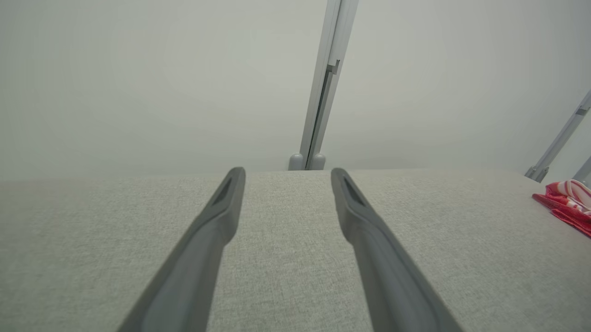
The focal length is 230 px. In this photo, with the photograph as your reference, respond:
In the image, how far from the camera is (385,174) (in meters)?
0.389

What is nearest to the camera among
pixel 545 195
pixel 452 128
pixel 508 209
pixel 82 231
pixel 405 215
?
pixel 82 231

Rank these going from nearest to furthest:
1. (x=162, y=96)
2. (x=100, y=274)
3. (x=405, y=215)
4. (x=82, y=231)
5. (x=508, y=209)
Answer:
(x=100, y=274) → (x=82, y=231) → (x=405, y=215) → (x=508, y=209) → (x=162, y=96)

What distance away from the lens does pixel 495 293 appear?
19.4 centimetres

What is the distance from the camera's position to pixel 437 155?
0.788 m

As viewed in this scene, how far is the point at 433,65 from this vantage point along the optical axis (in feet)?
1.974

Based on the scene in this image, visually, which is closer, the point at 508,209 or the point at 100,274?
the point at 100,274

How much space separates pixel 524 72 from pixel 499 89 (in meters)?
0.095

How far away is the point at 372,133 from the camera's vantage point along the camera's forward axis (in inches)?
26.52

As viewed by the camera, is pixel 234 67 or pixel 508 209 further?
pixel 234 67

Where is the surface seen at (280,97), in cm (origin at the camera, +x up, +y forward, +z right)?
(15.2, 55.2, -3.8)

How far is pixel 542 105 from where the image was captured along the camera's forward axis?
77.8 centimetres

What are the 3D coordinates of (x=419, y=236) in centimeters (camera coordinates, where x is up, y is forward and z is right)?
(-8.6, 24.7, 13.6)

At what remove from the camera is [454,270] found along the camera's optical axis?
8.32 inches

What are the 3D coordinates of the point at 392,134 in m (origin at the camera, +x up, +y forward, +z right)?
(0.076, 0.692, 0.297)

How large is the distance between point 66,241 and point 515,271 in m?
0.433

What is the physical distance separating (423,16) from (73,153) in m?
0.889

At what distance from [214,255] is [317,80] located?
1.772 ft

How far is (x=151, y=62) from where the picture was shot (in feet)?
1.480

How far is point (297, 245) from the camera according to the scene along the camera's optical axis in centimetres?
21.6

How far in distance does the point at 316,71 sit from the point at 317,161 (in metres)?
0.257

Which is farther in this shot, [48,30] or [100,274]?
[48,30]

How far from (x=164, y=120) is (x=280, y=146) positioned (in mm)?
289
